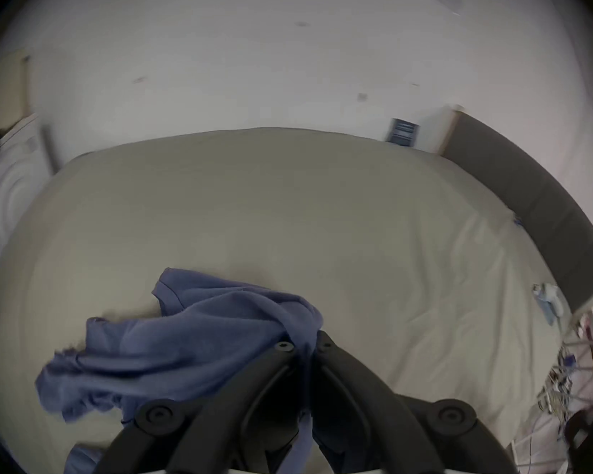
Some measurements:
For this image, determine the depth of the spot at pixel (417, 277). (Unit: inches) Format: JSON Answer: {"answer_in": 13}
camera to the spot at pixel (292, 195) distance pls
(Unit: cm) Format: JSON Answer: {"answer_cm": 43}
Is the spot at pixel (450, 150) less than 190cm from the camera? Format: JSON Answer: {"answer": true}
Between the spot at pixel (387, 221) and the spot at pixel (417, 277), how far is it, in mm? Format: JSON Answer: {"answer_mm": 149}
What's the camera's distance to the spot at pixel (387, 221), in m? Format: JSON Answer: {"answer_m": 0.42}
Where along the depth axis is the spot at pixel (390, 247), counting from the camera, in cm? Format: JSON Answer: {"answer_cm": 36}
